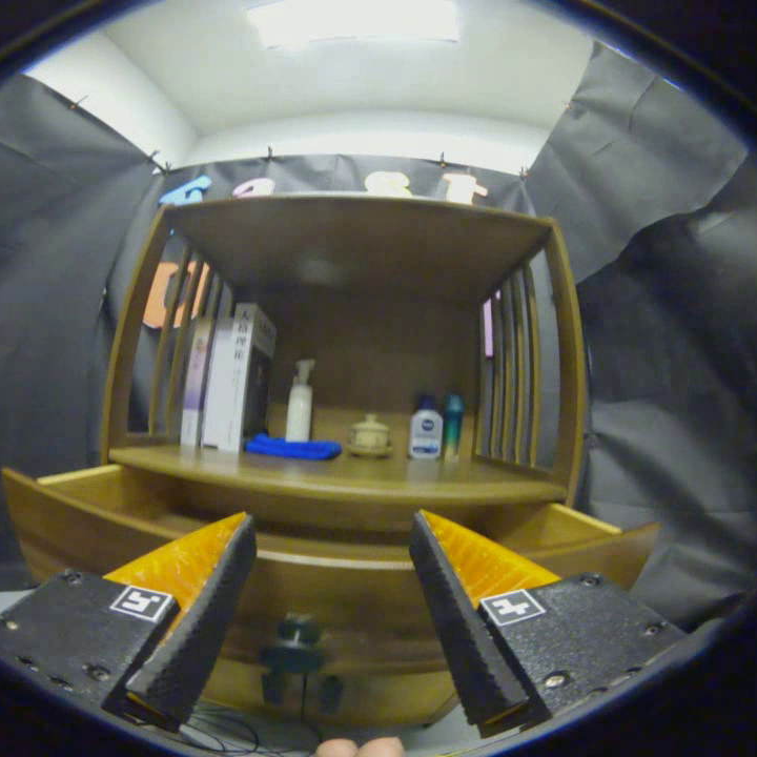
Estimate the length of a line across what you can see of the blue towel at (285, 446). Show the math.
Real size: about 14.8 cm
Opposite edges: (247, 442), (339, 453)
Size in the image = sqrt((339 - 247)^2 + (453 - 442)^2) = 93 px
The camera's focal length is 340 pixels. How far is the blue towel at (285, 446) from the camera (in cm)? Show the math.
Distance = focal length * real size / size in the image = 340 * 14.8 / 93 = 54.1 cm
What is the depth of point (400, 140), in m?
1.206
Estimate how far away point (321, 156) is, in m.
1.138
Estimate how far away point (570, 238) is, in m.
0.845
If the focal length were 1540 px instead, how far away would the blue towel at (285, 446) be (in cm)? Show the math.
Distance = focal length * real size / size in the image = 1540 * 14.8 / 93 = 245.1 cm
